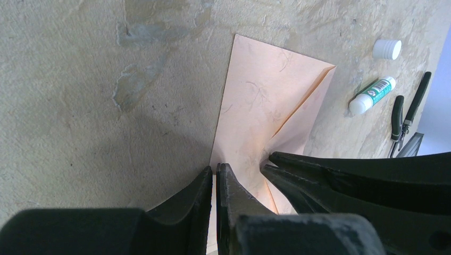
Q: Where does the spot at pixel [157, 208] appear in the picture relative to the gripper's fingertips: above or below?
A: In the picture, the spot at pixel [157, 208] is below the gripper's fingertips.
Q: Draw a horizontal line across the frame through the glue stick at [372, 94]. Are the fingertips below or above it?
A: The fingertips appear below the glue stick at [372, 94] in the frame.
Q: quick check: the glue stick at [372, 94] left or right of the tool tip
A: The answer is right.
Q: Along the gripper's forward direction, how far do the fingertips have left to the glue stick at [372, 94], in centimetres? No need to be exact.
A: I'd say 11 centimetres.
